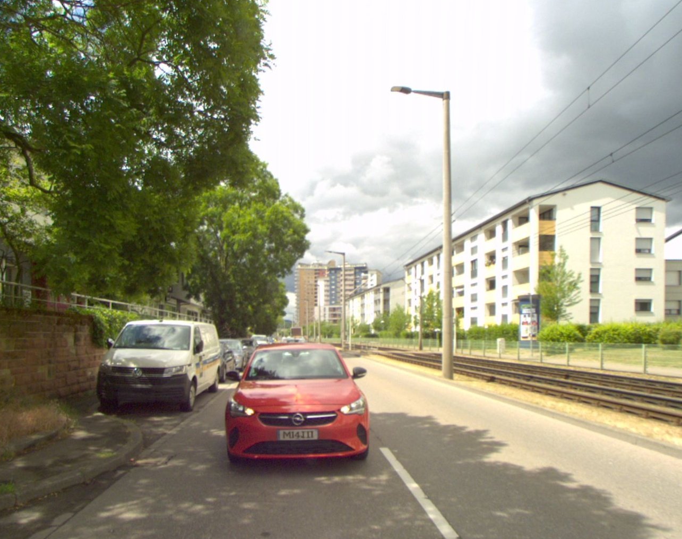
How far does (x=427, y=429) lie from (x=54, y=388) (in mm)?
7317

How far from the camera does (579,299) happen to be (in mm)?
44797

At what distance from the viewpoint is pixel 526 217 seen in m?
50.7

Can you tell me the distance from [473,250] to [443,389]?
4725 centimetres

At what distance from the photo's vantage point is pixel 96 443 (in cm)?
642

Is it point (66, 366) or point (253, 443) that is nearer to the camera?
point (253, 443)

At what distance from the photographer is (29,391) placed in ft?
26.5

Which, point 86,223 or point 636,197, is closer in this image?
point 86,223

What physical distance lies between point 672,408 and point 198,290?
2998cm

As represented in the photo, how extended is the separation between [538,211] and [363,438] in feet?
144

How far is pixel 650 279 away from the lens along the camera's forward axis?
46.0 meters

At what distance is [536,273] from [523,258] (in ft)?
9.46

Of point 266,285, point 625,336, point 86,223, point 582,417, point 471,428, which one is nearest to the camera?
point 86,223

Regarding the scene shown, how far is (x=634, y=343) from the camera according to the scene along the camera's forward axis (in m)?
30.5

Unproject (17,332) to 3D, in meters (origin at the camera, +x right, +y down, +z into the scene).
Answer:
(-5.72, 1.08, 7.94)

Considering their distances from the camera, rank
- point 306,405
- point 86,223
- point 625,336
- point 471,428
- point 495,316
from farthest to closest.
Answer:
point 495,316 > point 625,336 > point 471,428 > point 306,405 > point 86,223

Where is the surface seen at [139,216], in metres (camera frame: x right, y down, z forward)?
(-2.36, -0.59, 5.51)

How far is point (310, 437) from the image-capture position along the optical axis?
5.06 metres

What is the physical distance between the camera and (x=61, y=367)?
9.35m

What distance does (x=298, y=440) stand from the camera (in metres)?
4.89

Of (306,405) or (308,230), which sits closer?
(306,405)

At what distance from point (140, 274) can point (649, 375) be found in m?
18.5

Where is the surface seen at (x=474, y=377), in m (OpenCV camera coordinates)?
(4.89, 4.13, 18.32)
